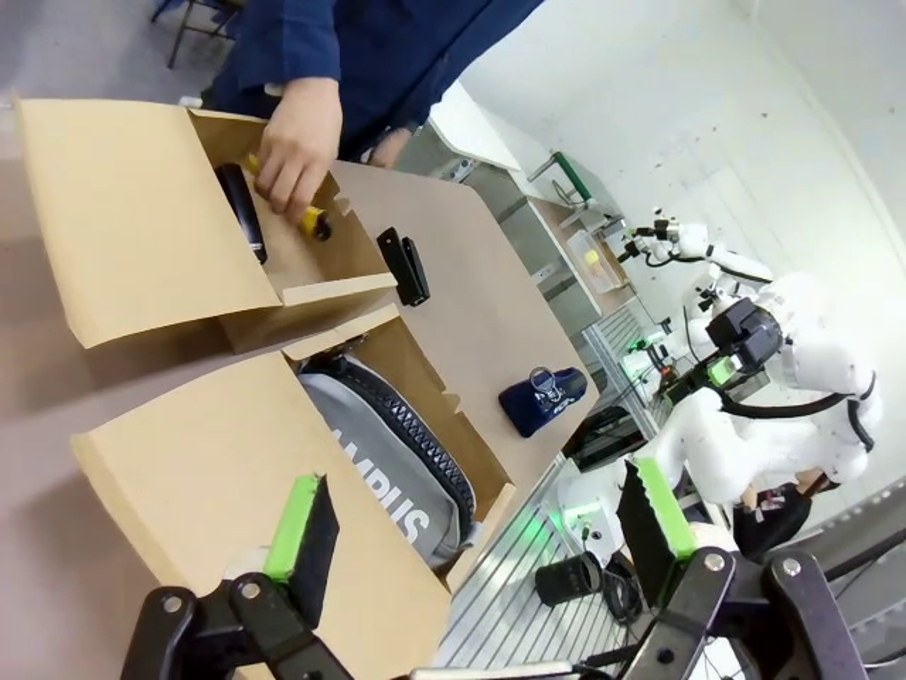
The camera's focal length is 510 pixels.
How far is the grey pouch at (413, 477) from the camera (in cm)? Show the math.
Physical size ≈ 20.3 cm
Endpoints: (324, 355), (465, 547)
Size in the image = √((465 - 324)² + (547 - 355)²) = 238 px
Depth = focal length · physical size / size in the image = 510 · 20.3 / 238 = 43.5 cm
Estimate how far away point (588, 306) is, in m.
2.198
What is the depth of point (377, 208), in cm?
79.6
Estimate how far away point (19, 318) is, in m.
0.296
